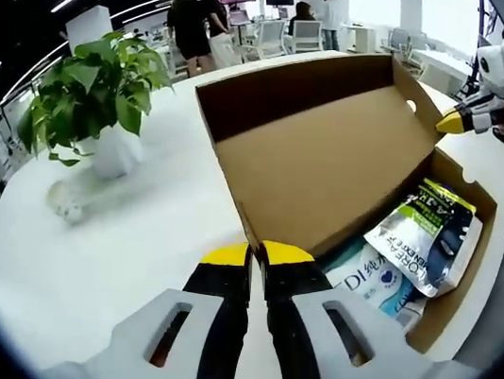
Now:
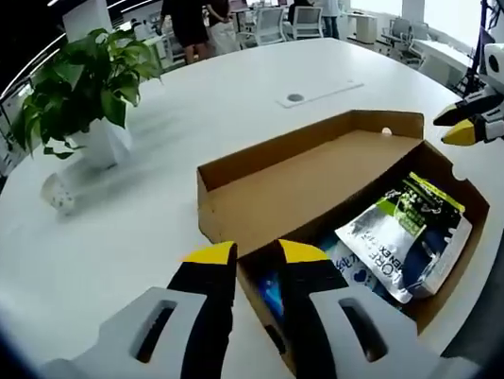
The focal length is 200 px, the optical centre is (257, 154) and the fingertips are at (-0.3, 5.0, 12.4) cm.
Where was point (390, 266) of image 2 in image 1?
[415, 264]
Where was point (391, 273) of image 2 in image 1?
[417, 271]
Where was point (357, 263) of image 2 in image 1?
[383, 264]
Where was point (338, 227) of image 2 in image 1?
[366, 231]
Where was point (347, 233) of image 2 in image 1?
[374, 237]
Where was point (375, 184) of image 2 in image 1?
[397, 190]
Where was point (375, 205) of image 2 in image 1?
[396, 210]
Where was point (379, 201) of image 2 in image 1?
[400, 206]
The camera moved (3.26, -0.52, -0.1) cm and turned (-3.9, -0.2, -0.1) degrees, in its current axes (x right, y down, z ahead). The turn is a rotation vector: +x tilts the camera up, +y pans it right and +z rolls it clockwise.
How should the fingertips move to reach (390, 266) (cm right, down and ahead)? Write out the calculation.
Same point in image 1: (415, 264)
Lens distortion: too large to triangulate
Depth by eye: about 14.1 cm
Right of the camera: about 13.0 cm
Down from the camera: about 10.9 cm
From the fingertips = (right, down, depth) - fingertips = (13.0, 10.9, 14.1) - (-0.3, 5.0, 12.4) = (13.3, 5.9, 1.7) cm
Is that point where the fingertips would close? no
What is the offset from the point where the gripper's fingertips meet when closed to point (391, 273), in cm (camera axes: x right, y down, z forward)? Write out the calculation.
Same point in image 1: (417, 271)
Lens distortion: too large to triangulate
Depth by eye: about 13.5 cm
Right of the camera: about 12.9 cm
Down from the camera: about 11.5 cm
From the fingertips = (right, down, depth) - fingertips = (12.9, 11.5, 13.5) - (-0.3, 5.0, 12.4) = (13.2, 6.5, 1.1) cm
Is that point where the fingertips would close? no
